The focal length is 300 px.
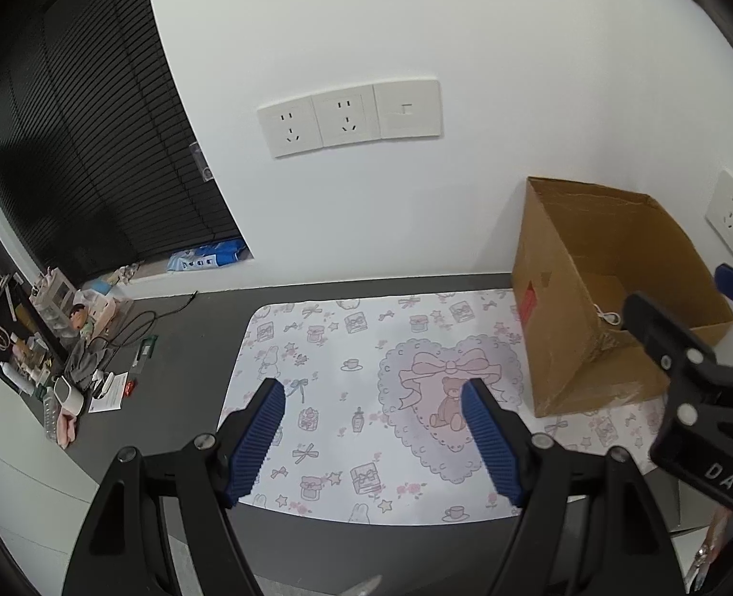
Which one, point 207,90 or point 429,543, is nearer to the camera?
point 429,543

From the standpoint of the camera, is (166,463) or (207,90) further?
(207,90)

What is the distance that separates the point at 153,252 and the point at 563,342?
89.7 centimetres

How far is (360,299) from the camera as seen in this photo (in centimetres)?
56.6

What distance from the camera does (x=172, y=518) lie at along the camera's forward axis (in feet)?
1.041

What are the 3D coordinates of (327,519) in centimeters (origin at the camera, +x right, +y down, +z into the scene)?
(-5.5, 30.1, 31.6)

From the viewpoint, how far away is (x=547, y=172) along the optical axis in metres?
0.372

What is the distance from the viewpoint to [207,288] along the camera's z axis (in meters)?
0.664

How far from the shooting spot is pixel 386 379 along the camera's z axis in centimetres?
44.7

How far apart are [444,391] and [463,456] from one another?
0.342ft

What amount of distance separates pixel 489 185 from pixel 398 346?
304mm

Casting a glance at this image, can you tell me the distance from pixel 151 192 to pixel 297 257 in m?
0.384

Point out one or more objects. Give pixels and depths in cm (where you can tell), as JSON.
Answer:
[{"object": "box", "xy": [549, 293], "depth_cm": 32.6}, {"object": "mat", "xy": [328, 370], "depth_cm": 47.6}, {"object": "dark desk", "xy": [185, 351], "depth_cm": 56.1}, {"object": "black window blind", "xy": [94, 145]}]

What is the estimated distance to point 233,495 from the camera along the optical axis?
0.062 metres

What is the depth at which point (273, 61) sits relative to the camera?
28.6cm

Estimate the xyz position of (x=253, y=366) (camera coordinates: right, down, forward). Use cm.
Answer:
(-21.1, 12.6, 50.7)

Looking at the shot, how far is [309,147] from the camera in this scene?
0.390 m

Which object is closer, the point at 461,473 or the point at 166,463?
the point at 166,463
